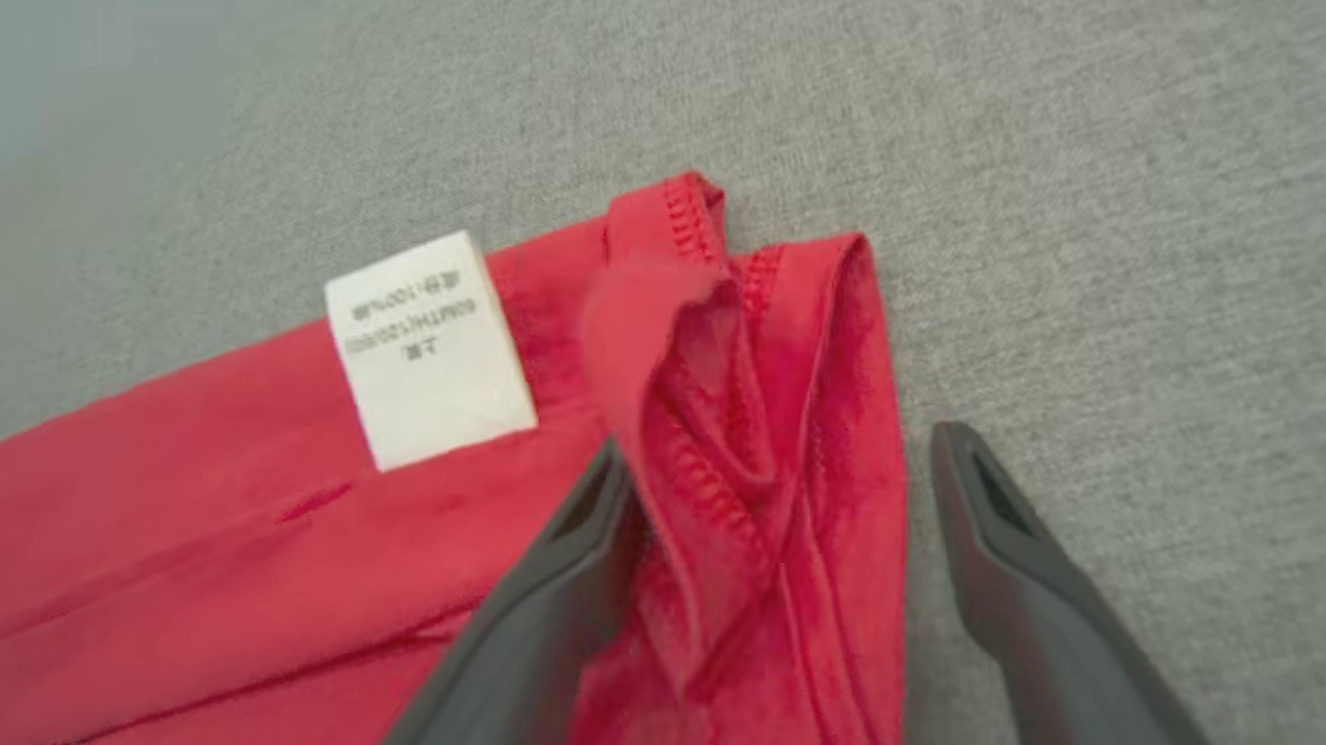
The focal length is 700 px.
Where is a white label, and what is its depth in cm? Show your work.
Position in the image: (432, 347)
Edges: (396, 254), (458, 446)
Apparent span = √((458 − 396)² + (446 − 254)²) = 202 px
Physical span ≈ 3.4 cm
Distance from the camera = focal length × physical span / apparent span = 700 × 3.4 / 202 = 11.8 cm
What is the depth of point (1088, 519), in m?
0.092
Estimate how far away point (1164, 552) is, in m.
0.088
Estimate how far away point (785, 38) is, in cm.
14.9
